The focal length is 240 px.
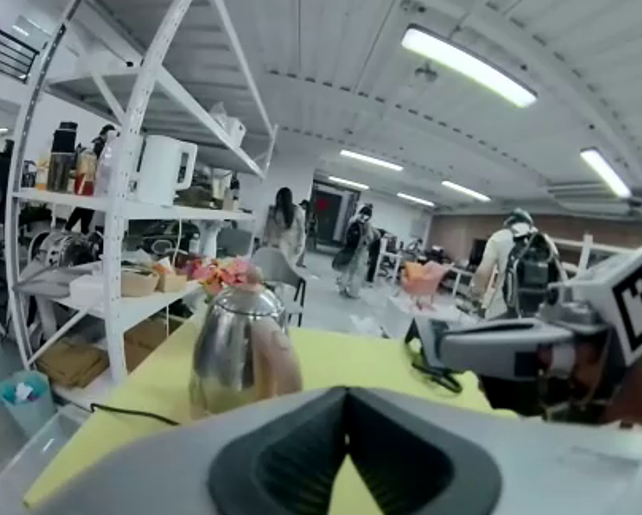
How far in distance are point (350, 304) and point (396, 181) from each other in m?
2.841

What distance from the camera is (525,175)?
3.158 metres

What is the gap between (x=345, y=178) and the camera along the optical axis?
5.004m

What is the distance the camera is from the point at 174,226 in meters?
1.573

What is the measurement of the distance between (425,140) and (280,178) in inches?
130.03

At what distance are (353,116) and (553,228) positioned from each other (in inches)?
171.95

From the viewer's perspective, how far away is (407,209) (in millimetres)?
4880

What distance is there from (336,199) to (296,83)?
2.686 meters

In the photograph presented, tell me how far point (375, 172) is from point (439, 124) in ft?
6.350

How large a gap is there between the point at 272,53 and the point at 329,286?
3.590 metres

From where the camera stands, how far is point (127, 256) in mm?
986

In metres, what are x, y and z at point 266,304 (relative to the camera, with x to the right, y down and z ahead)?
(-0.075, 0.063, 0.319)

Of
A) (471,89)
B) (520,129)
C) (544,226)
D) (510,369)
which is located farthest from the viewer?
(544,226)

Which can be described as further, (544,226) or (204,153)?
(544,226)

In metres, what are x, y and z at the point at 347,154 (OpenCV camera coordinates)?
(0.493, -2.002, 4.474)

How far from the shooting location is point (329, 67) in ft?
7.921

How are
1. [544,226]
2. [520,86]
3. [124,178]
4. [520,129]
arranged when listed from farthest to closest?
[544,226] → [520,129] → [520,86] → [124,178]

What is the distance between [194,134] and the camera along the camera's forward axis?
124.4cm

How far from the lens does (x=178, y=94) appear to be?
0.689 m

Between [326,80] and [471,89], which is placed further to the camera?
[326,80]

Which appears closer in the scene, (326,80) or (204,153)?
(204,153)

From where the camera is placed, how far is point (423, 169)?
466.9cm

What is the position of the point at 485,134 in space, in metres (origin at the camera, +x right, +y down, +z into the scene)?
(2.290, -1.786, 2.776)
